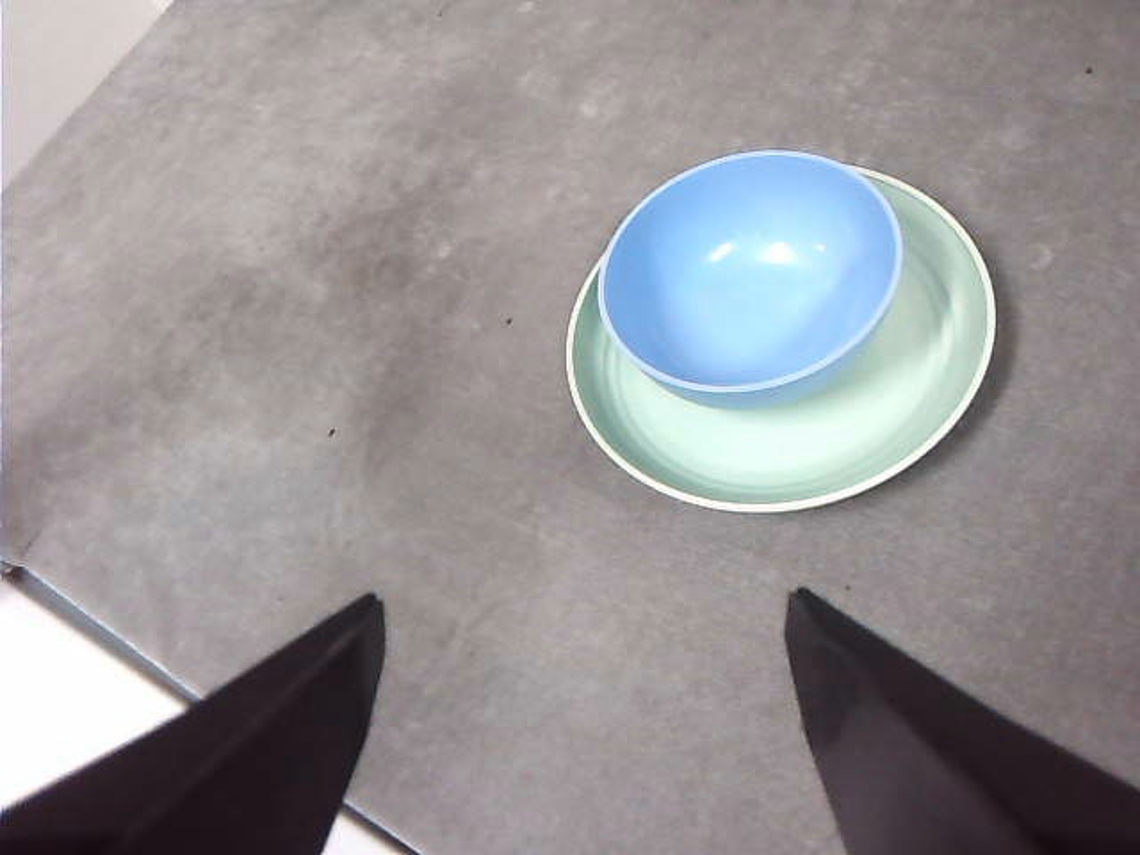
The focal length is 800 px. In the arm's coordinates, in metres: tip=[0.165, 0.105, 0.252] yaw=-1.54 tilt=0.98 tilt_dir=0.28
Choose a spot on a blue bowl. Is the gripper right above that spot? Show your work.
Blue bowl: pixel (750, 275)
Going straight down, the gripper lands at: (791, 813)
Error right in the picture ≈ 0.014 m, after correcting for the viewing angle (in raw pixels, the point is left of the landing spot)
Error up in the picture ≈ 0.261 m
Picture right, in the arm's axes = (cos(yaw), sin(yaw)) = (cos(-1.54), sin(-1.54)) = (0.031, -1.000)
Picture up, in the arm's axes = (-sin(yaw), cos(yaw)) = (1.000, 0.031)
Move = error right × picture right + error up × picture up = 0.014 × (0.031, -1.000) + 0.261 × (1.000, 0.031) = (0.261, -0.006) m
Target = tip + move = (0.165, 0.105) + (0.261, -0.006) = (0.426, 0.099) m
Length of the move = √(0.261² + (-0.006)²) = 0.261 m
Lined up (within 0.02 m)? 0.261 ≥ 0.02, so no
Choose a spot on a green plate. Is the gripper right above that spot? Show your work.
Green plate: pixel (809, 453)
Going straight down, the gripper lands at: (791, 813)
Error right in the picture ≈ 0.030 m
Error up in the picture ≈ 0.149 m
Picture right, in the arm's axes = (cos(yaw), sin(yaw)) = (cos(-1.54), sin(-1.54)) = (0.031, -1.000)
Picture up, in the arm's axes = (-sin(yaw), cos(yaw)) = (1.000, 0.031)
Move = error right × picture right + error up × picture up = 0.030 × (0.031, -1.000) + 0.149 × (1.000, 0.031) = (0.150, -0.025) m
Target = tip + move = (0.165, 0.105) + (0.150, -0.025) = (0.315, 0.080) m
Length of the move = √(0.150² + (-0.025)²) = 0.152 m
Lined up (within 0.02 m)? 0.152 ≥ 0.02, so no
